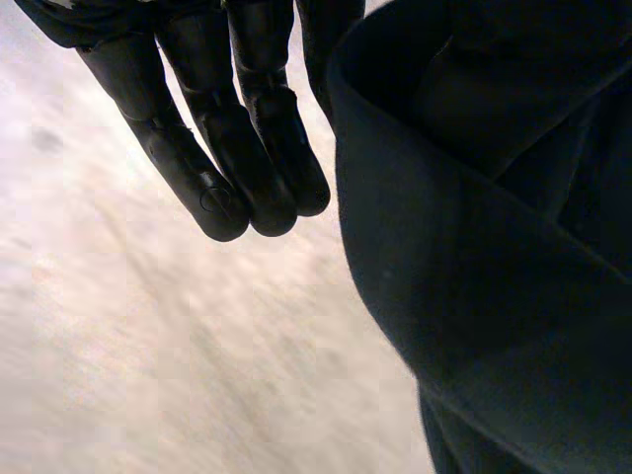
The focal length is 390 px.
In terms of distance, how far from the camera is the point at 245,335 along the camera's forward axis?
63.9 centimetres

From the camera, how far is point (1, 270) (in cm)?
58.6

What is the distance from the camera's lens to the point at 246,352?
0.634 m
